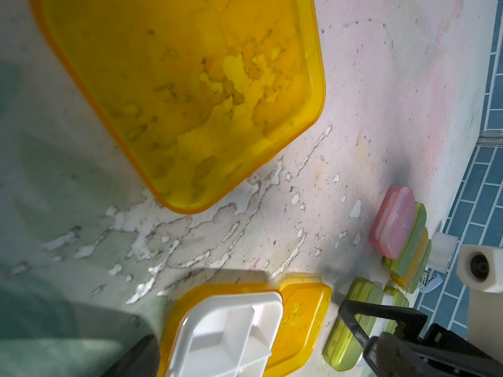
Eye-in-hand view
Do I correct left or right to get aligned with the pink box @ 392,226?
Right.
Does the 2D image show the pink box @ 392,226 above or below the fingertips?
Above.
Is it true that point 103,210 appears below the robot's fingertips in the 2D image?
No.
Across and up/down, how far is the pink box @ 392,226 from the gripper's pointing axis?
Right by 13.7 centimeters, down by 3.5 centimeters.
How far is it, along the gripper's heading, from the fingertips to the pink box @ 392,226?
About 14.6 centimeters.
